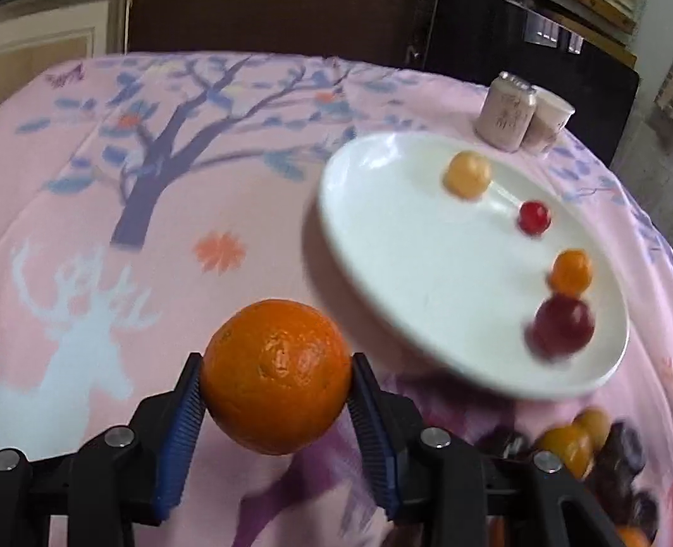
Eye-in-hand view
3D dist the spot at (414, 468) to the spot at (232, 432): 2 in
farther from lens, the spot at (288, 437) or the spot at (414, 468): the spot at (288, 437)
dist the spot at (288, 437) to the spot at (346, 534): 3 in
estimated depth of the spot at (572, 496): 2 in
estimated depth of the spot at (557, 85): 42 in
